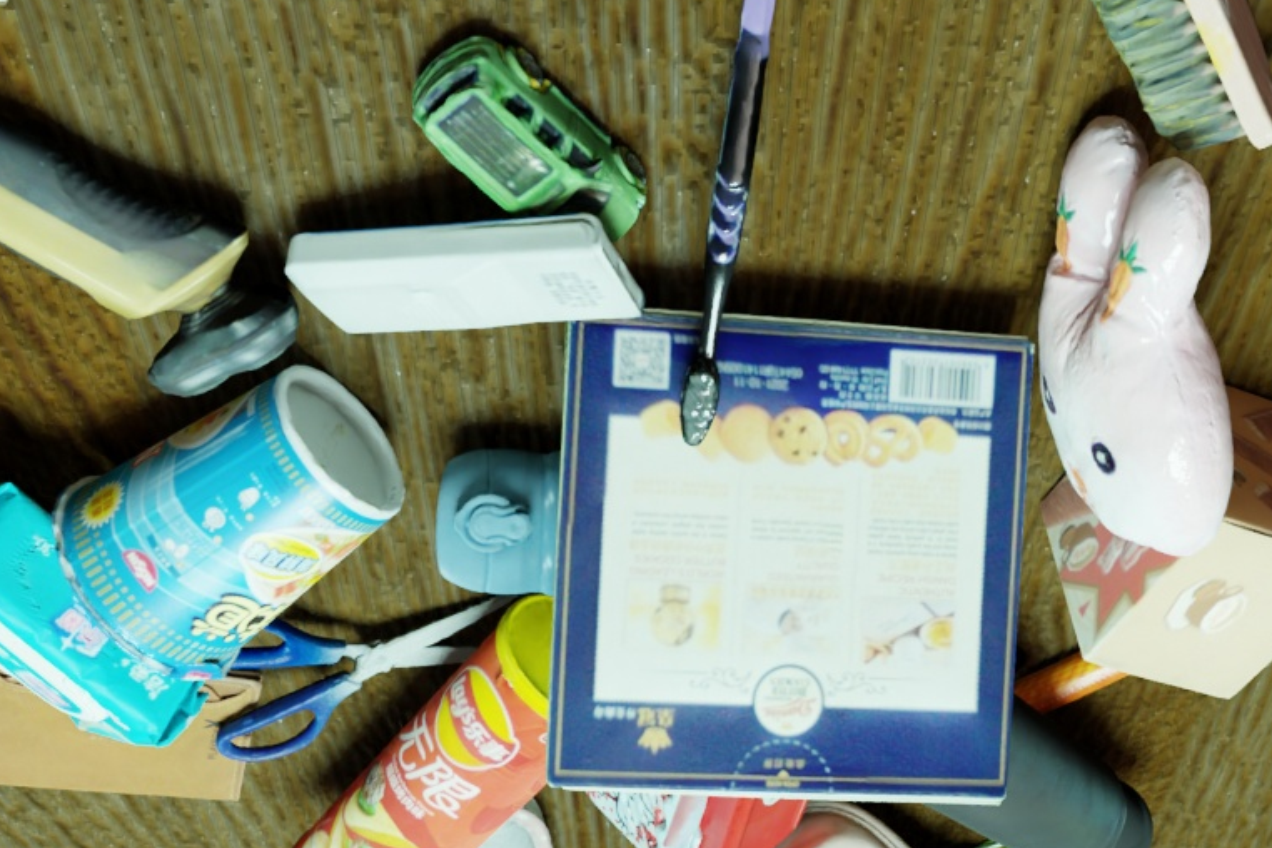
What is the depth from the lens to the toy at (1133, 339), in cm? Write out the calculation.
Opposite edges: (1108, 117), (1150, 549)
True size across the line of sight: about 15.8 cm
Size in the image = sqrt((1150 - 1108)^2 + (549 - 117)^2) = 434 px
Focal length: about 1530 px
Depth = focal length * true size / size in the image = 1530 * 15.8 / 434 = 55.7 cm
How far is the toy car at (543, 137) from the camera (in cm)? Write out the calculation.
Opposite edges: (435, 55), (624, 234)
True size across the line of sight: about 9.0 cm
Size in the image = sqrt((624 - 435)^2 + (234 - 55)^2) = 260 px
Depth = focal length * true size / size in the image = 1530 * 9.0 / 260 = 53.0 cm
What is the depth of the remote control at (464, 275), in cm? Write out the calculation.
Opposite edges: (294, 287), (625, 264)
True size across the line of sight: about 11.9 cm
Size in the image = sqrt((625 - 294)^2 + (287 - 264)^2) = 332 px
Depth = focal length * true size / size in the image = 1530 * 11.9 / 332 = 54.8 cm
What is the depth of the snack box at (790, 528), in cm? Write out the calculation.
Opposite edges: (790, 319), (790, 797)
True size across the line of sight: about 18.6 cm
Size in the image = 797 - 319 = 478 px
Depth = focal length * true size / size in the image = 1530 * 18.6 / 478 = 59.5 cm
